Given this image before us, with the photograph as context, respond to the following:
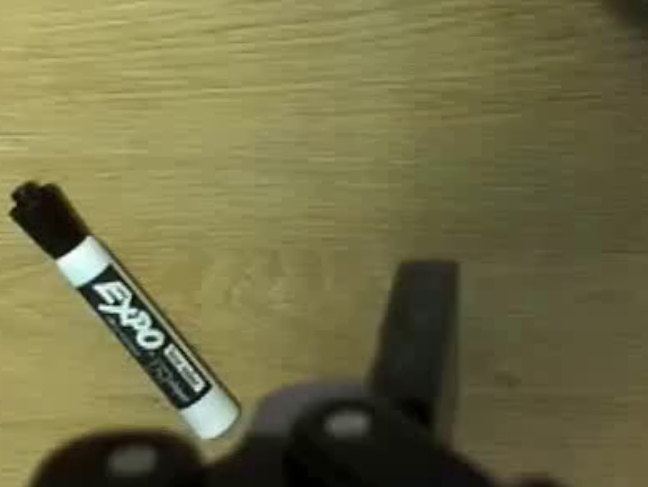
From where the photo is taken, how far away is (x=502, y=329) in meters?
0.48

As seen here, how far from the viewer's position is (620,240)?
0.46m

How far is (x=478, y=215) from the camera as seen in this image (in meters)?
0.46

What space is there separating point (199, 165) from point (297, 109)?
0.04 metres

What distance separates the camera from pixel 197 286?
488 millimetres

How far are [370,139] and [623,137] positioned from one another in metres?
0.09

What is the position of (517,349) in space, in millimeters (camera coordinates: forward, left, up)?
(488, -78, -43)

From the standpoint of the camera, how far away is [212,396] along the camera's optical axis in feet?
1.64

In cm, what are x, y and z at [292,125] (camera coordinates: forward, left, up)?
(45.3, 1.0, 4.3)

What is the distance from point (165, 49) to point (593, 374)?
0.688ft

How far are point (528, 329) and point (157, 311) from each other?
145 millimetres

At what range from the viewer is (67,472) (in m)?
0.11

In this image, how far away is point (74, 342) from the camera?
0.51 metres

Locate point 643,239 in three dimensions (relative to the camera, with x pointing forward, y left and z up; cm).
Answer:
(46.1, -12.3, 0.1)

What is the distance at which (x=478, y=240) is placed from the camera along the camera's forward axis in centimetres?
46.8

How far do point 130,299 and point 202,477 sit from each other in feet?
1.22

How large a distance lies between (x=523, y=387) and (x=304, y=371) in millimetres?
89

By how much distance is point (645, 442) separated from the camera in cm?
50.2
